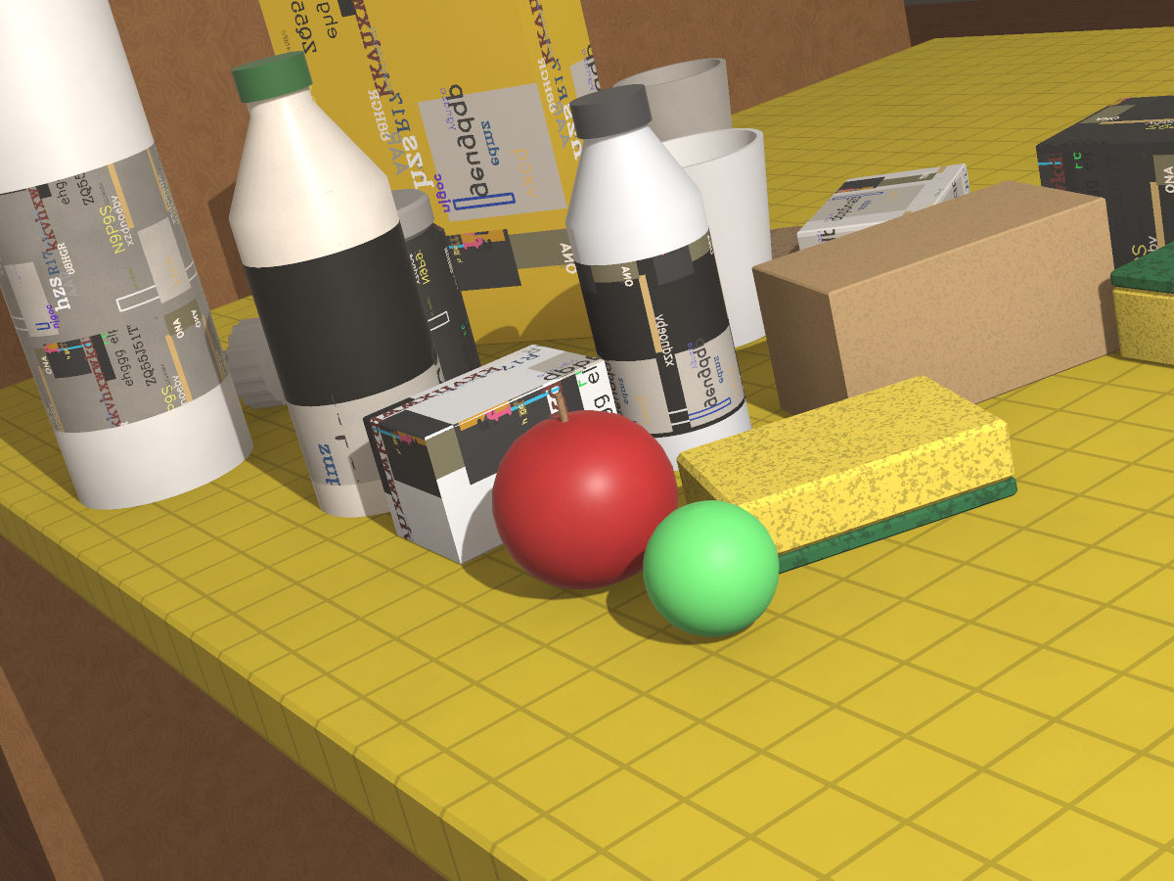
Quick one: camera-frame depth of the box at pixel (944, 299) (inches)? I'd estimate 25.0 inches.
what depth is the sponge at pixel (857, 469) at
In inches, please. The sponge at pixel (857, 469) sits about 21.7 inches away.
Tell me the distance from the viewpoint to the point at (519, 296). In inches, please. It's 34.3 inches away.
